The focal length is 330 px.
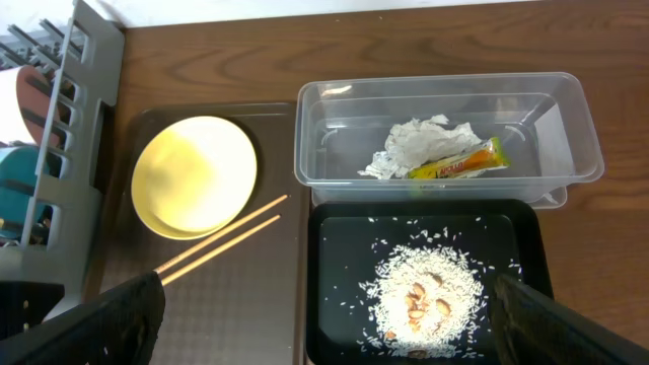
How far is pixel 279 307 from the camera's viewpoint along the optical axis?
410 mm

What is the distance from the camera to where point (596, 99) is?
460mm

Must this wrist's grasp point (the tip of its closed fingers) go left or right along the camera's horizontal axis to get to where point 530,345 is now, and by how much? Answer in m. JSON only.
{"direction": "right", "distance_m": 0.051}

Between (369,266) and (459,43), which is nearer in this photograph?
(369,266)

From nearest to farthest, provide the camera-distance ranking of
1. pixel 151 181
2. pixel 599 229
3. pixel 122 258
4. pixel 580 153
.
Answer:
1. pixel 580 153
2. pixel 599 229
3. pixel 122 258
4. pixel 151 181

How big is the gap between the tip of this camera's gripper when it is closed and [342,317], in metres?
0.331

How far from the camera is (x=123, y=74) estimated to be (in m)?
0.570

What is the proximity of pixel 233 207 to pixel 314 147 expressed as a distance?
0.467 feet

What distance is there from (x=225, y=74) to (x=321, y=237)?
31.8cm

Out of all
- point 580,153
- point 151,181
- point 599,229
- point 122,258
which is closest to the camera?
point 580,153

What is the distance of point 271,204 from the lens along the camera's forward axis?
0.457 m

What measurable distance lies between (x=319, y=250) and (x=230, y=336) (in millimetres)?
151

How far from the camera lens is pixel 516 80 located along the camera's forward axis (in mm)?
384

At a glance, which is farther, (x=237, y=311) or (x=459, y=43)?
(x=459, y=43)

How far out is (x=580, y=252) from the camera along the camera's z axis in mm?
396

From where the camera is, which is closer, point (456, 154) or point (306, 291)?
point (306, 291)

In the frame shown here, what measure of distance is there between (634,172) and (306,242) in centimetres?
43.2

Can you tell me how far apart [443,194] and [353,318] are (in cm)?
18.6

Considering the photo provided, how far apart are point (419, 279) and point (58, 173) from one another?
493 millimetres

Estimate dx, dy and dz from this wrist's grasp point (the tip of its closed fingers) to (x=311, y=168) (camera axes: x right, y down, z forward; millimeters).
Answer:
(-11, -49, 299)

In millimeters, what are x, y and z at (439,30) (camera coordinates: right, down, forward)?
(191, -243, 529)

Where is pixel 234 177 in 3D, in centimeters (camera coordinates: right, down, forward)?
(-12.5, -0.4, 47.5)

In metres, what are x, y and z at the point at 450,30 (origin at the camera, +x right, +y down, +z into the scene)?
(0.208, -0.242, 0.527)

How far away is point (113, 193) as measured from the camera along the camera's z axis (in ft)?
1.606

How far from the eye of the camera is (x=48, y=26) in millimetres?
509

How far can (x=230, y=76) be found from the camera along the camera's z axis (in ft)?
1.778

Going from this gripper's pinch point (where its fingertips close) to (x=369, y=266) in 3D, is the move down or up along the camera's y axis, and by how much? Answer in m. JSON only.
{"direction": "down", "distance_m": 0.073}
